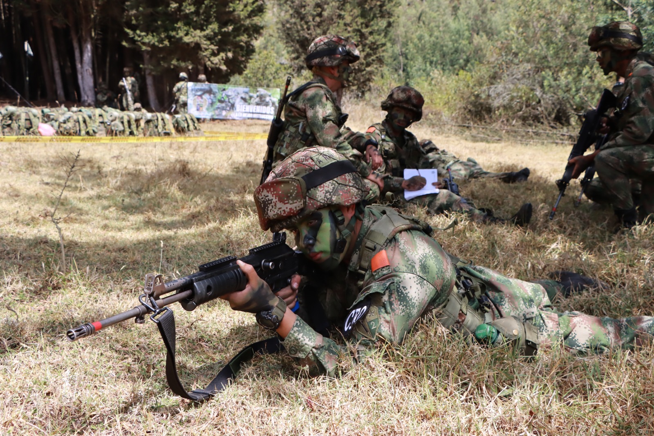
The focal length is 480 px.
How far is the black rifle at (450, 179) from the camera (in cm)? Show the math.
Opposite edges: (447, 168), (459, 195)
True span ≈ 38.9 cm
Span in the image = √((459 - 447)² + (195 - 168)²) = 30 px
Distance from the camera = focal length · true span / span in the image = 480 · 38.9 / 30 = 622.4 cm
